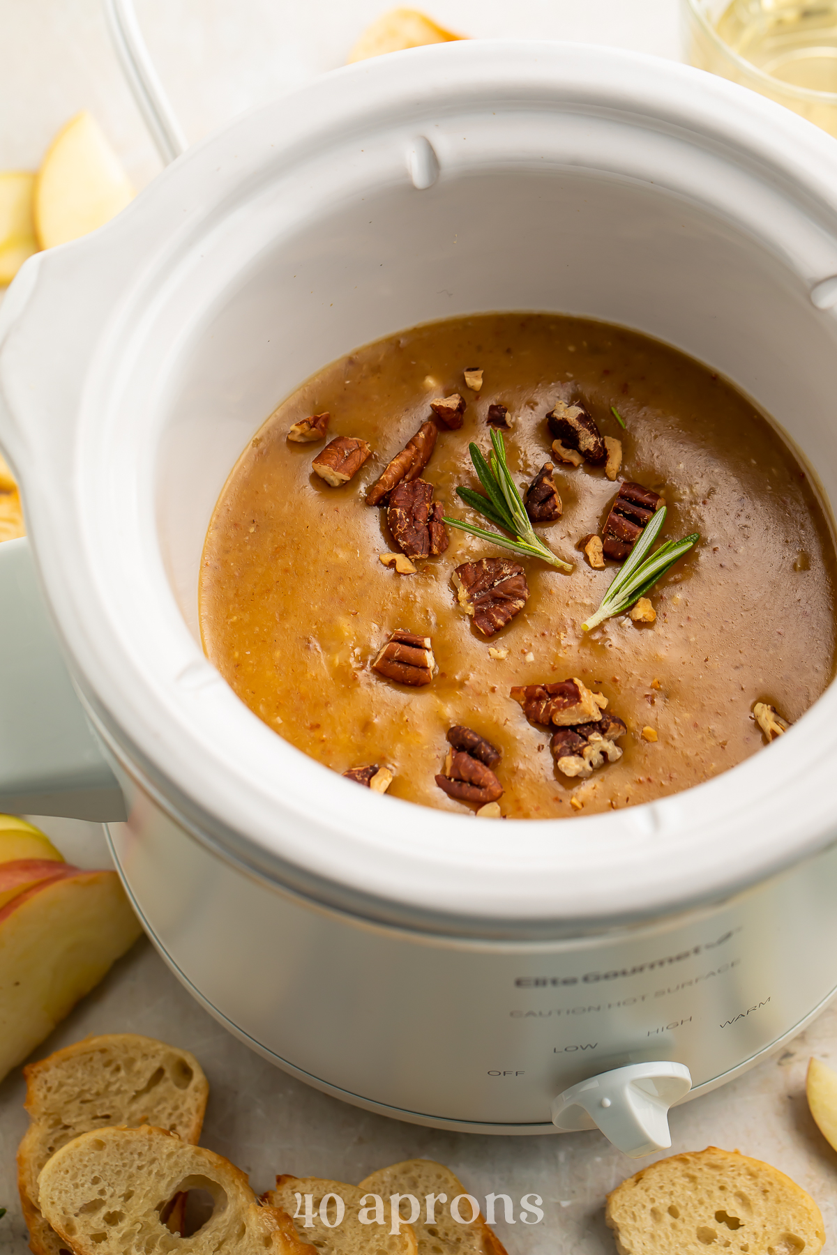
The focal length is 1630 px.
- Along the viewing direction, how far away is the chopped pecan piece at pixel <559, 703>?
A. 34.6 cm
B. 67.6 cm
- A
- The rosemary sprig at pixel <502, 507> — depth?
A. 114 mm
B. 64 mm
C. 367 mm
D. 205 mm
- C
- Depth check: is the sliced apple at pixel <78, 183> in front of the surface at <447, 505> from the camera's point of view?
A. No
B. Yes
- A
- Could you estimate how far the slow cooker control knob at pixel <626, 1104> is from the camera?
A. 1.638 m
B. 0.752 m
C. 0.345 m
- C
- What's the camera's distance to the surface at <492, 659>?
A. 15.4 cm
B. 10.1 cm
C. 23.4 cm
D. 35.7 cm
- D
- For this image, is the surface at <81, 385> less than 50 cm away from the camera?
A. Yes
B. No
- A
